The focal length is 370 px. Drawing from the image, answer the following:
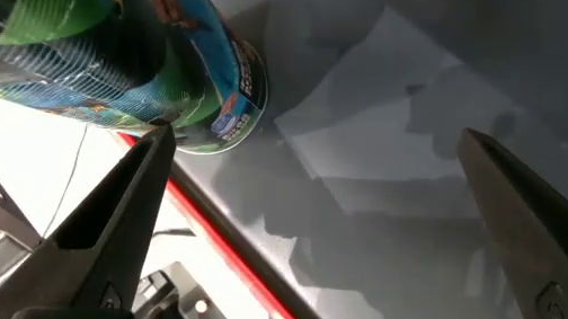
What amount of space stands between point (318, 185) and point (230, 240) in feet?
0.186

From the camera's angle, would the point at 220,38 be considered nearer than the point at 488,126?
Yes

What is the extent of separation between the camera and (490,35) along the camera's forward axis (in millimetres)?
193

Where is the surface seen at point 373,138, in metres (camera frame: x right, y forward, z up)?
(0.049, 0.199, 0.012)

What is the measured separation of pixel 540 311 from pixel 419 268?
4.28 inches

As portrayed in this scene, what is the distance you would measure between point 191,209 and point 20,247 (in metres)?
0.261

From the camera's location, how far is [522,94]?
18.7 cm

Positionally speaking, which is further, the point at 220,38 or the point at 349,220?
the point at 349,220

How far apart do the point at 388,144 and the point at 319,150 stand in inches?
1.47

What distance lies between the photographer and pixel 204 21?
0.439 feet

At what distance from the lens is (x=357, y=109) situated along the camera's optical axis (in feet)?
0.665

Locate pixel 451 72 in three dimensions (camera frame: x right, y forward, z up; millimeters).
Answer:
(91, 196, 47)

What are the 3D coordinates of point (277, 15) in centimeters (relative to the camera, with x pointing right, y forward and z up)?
(-0.4, 21.6, 8.6)

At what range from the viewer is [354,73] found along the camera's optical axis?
0.206 m

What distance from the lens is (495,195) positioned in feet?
0.326

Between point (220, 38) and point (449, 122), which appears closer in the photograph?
point (220, 38)

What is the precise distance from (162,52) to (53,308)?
0.254 feet

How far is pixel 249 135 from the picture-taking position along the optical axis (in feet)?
0.693

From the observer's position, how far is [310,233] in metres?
0.199

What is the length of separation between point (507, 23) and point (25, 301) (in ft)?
0.755

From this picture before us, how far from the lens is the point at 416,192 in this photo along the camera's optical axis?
0.192 meters
